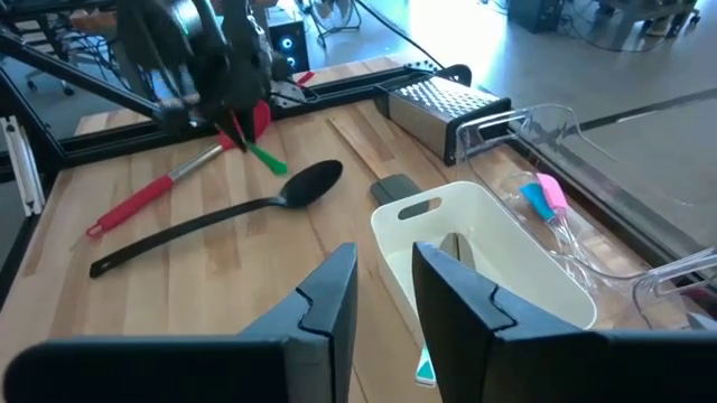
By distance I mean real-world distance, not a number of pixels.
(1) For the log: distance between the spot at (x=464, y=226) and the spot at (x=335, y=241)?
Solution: Approximately 16.3 cm
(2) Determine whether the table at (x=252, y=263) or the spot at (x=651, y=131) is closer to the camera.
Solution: The table at (x=252, y=263)
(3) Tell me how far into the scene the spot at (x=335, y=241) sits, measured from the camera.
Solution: Approximately 47.0 cm
